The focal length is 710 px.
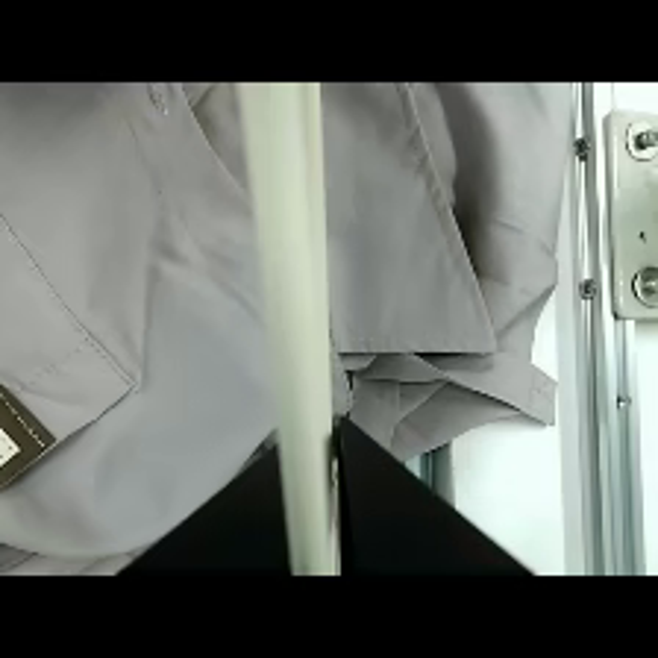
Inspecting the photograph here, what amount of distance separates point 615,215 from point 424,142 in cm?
10.9

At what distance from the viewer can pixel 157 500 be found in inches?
9.38

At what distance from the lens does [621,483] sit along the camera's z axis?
0.341 meters

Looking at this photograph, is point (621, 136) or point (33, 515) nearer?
point (33, 515)

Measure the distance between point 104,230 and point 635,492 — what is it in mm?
273

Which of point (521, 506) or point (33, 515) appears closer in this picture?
point (33, 515)

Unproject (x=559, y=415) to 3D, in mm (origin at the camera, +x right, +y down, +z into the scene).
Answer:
(121, 36, 337)

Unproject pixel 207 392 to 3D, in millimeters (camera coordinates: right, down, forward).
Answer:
(-35, 18, 246)

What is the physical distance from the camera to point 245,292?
0.249m

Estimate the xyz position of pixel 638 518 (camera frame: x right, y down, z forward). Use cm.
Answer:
(16.0, 8.6, 34.1)

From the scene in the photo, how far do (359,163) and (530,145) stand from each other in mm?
80

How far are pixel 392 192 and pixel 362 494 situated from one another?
227 mm

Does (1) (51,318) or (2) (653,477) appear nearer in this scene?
(1) (51,318)

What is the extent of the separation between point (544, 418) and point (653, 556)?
9.1 centimetres

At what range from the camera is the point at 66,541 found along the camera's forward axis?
0.236m

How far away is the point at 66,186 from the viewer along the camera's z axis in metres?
0.248

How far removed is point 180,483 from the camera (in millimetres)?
240

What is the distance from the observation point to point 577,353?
34.2cm

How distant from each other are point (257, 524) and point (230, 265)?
0.180m

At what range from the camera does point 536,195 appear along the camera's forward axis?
0.310m

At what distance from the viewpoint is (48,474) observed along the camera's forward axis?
23.8 centimetres
